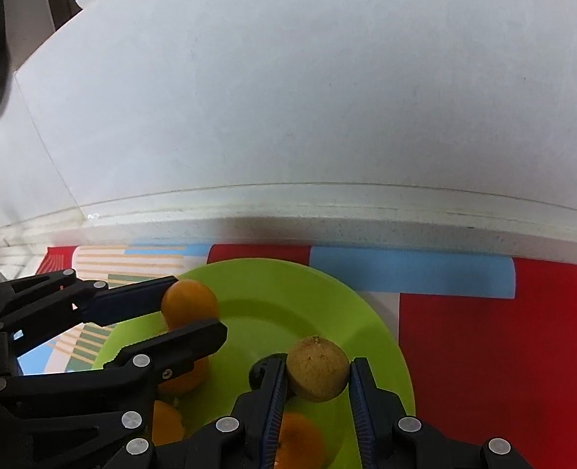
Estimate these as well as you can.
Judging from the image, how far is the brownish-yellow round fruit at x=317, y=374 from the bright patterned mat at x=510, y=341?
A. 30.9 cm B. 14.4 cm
B. 14.4 cm
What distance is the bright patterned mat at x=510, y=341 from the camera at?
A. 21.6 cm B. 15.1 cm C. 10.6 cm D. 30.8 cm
B. 15.1 cm
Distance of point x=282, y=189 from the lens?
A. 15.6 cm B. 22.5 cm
B. 22.5 cm
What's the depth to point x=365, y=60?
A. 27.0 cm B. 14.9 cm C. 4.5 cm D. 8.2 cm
B. 14.9 cm
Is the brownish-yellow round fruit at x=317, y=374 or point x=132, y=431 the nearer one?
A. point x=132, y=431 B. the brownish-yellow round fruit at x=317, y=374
A. point x=132, y=431
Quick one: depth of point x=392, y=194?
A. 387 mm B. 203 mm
B. 203 mm
